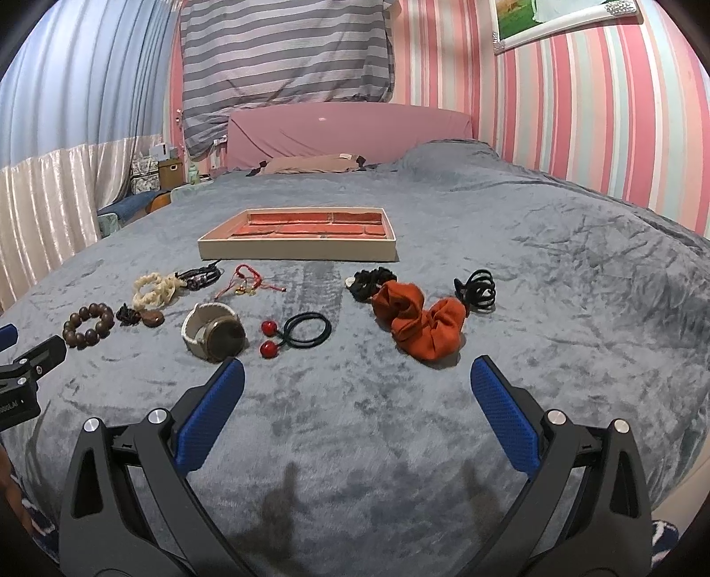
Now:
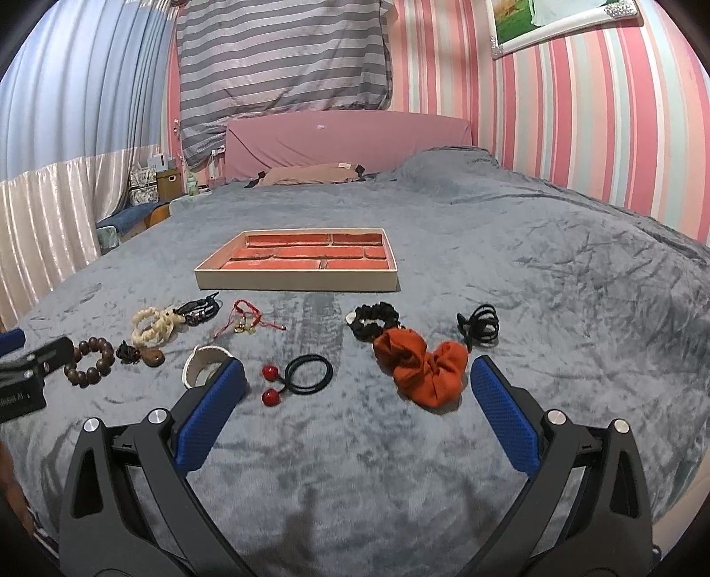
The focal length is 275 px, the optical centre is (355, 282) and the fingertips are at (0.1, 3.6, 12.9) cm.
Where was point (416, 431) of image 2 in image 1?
[415, 383]
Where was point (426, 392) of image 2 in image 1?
[424, 345]
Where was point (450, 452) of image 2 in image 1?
[449, 404]
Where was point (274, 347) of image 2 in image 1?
[274, 306]
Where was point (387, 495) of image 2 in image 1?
[385, 443]
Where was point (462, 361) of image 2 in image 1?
[460, 317]
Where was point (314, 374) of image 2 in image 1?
[313, 330]
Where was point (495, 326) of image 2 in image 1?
[492, 291]
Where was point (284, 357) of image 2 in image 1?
[283, 315]
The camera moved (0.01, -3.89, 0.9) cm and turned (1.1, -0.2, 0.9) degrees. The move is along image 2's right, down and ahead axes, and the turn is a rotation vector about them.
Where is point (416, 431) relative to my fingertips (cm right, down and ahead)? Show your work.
In image 1: (415, 383)
Lens distortion: too large to triangulate
Estimated depth ~ 20.3 cm
Right of the camera ~ 5.2 cm
Down from the camera ~ 12.6 cm
From the fingertips = (right, down, depth) - fingertips = (5.2, 12.6, 20.3) - (0.1, 3.6, 12.9) = (5.1, 9.0, 7.4) cm
Is that point where the fingertips would close? no
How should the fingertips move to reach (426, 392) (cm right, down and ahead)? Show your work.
In image 1: (424, 345)
Lens distortion: too large to triangulate
Estimated depth ~ 22.5 cm
Right of the camera ~ 6.4 cm
Down from the camera ~ 9.7 cm
From the fingertips = (right, down, depth) - fingertips = (6.4, 9.7, 22.5) - (0.1, 3.6, 12.9) = (6.3, 6.1, 9.6) cm
Is that point where the fingertips would close? no
